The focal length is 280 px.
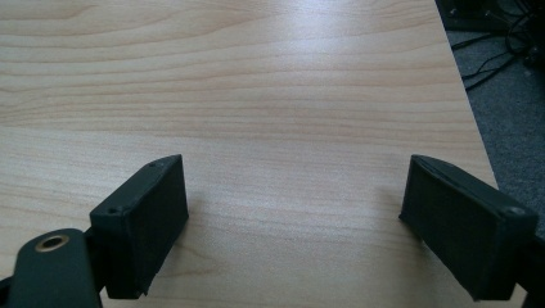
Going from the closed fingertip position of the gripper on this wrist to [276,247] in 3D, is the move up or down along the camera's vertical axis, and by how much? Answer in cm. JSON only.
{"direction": "down", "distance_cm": 2.6}

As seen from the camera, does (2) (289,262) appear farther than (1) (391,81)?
No

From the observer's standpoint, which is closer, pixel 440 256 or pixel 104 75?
pixel 440 256

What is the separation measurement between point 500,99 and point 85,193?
4.622ft

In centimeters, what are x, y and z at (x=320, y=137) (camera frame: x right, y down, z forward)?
(2.1, -0.7, 11.9)

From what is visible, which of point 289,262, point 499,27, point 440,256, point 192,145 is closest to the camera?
point 440,256

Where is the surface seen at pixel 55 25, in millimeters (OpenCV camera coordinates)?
(-120, -71, 154)

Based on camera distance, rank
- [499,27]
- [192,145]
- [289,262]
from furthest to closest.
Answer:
[499,27] → [192,145] → [289,262]

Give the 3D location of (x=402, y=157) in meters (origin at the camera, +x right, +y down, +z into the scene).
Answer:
(0.054, 0.001, 0.115)

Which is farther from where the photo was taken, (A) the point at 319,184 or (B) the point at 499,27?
(B) the point at 499,27

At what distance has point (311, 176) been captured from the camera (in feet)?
0.362

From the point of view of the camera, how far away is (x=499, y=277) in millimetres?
61

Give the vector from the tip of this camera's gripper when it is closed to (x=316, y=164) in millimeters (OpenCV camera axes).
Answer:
(9, -2, 1)

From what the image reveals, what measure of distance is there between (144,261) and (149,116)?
0.076 meters

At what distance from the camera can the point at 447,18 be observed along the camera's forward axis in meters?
1.291

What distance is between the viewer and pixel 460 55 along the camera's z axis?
1.207 m

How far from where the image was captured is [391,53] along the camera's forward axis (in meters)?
0.143

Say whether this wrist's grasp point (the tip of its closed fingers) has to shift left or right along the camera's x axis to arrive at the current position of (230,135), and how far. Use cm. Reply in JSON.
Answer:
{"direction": "left", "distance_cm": 2.6}

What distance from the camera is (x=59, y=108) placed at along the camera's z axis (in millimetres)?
126

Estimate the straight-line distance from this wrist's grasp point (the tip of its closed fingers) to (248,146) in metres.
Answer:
0.021

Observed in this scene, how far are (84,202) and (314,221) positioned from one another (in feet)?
0.285

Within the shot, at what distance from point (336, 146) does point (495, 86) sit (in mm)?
1367

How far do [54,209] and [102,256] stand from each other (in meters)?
0.062

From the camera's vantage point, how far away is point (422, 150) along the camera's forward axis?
11.6 centimetres

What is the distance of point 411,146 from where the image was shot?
0.383ft

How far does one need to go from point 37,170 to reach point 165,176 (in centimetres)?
7.5

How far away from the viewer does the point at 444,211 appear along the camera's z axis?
72mm
